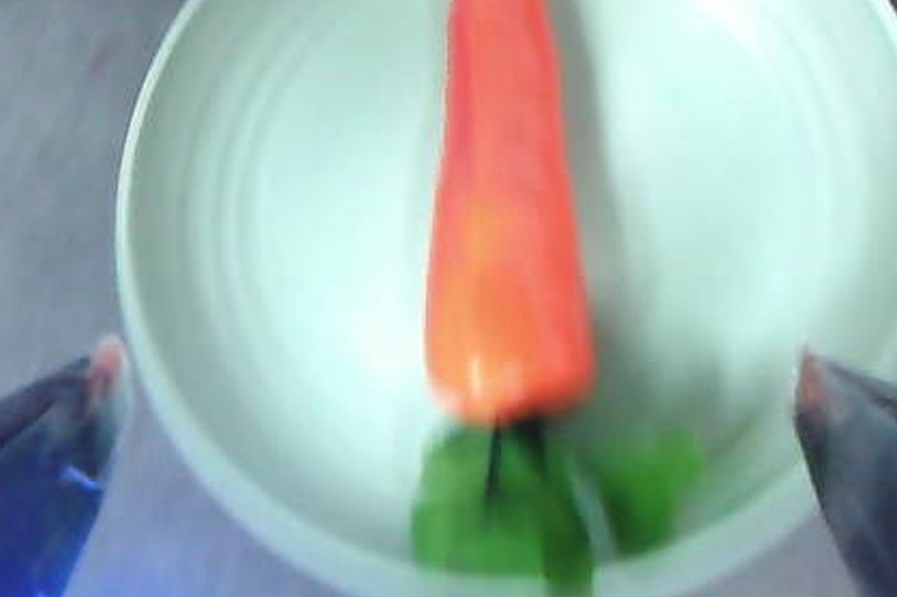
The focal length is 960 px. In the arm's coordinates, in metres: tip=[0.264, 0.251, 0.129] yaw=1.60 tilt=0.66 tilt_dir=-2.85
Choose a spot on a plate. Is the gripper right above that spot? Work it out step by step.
Plate: at (756, 146)
Going straight down, the gripper lands at: (551, 409)
Offset right in the picture ≈ 0.053 m
Offset up in the picture ≈ 0.063 m
Picture right, in the arm's axes = (cos(yaw), sin(yaw)) = (cos(1.60), sin(1.60)) = (-0.029, 1.000)
Picture up, in the arm's axes = (-sin(yaw), cos(yaw)) = (-1.000, -0.029)
Move = offset right * picture right + offset up * picture up = 0.053 * (-0.029, 1.000) + 0.063 * (-1.000, -0.029) = (-0.065, 0.051) m
Goal = tip + move = (0.264, 0.251) + (-0.065, 0.051) = (0.199, 0.302) m
Length of the move = sqrt((-0.065)^2 + 0.051^2) = 0.083 m
Lined up (within 0.02 m)? 0.083 >= 0.02, so no
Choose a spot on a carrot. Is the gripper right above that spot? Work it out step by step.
Carrot: at (508, 334)
Going straight down, the gripper lands at: (551, 409)
Offset right in the picture ≈ -0.005 m
Offset up in the picture ≈ 0.013 m
Picture right, in the arm's axes = (cos(yaw), sin(yaw)) = (cos(1.60), sin(1.60)) = (-0.029, 1.000)
Picture up, in the arm's axes = (-sin(yaw), cos(yaw)) = (-1.000, -0.029)
Move = offset right * picture right + offset up * picture up = -0.005 * (-0.029, 1.000) + 0.013 * (-1.000, -0.029) = (-0.013, -0.005) m
Goal = tip + move = (0.264, 0.251) + (-0.013, -0.005) = (0.251, 0.246) m
Length of the move = sqrt((-0.013)^2 + (-0.005)^2) = 0.014 m
Lined up (within 0.02 m)? 0.014 < 0.02, so yes
